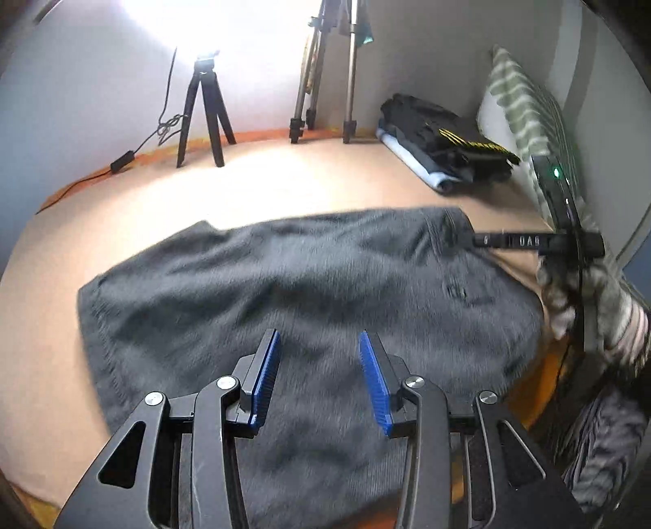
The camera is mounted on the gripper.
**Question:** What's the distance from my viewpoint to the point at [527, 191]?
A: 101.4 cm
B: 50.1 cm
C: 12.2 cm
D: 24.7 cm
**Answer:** B: 50.1 cm

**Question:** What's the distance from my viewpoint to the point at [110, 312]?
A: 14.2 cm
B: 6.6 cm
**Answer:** A: 14.2 cm

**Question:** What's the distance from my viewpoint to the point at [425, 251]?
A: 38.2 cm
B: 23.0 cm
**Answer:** B: 23.0 cm

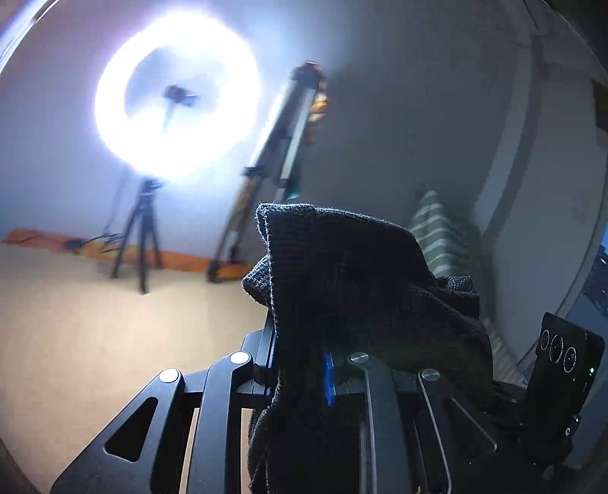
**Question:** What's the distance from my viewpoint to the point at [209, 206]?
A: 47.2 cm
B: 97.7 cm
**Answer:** A: 47.2 cm

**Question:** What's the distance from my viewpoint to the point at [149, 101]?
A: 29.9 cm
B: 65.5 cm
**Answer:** A: 29.9 cm

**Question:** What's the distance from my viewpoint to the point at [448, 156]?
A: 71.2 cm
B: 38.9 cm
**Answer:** A: 71.2 cm

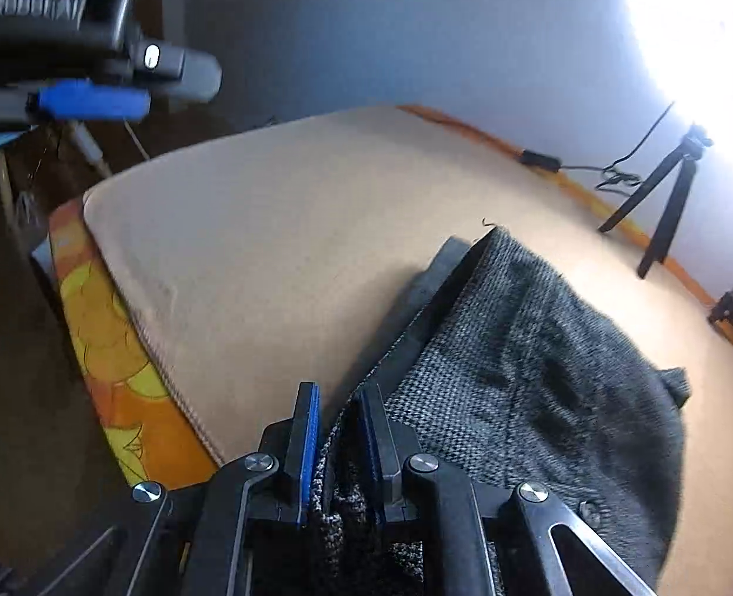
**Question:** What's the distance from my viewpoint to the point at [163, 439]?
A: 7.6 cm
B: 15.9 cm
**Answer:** B: 15.9 cm

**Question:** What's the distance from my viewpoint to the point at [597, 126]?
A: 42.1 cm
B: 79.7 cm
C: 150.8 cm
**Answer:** A: 42.1 cm

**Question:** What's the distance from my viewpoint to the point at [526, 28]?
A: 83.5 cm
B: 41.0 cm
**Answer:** B: 41.0 cm

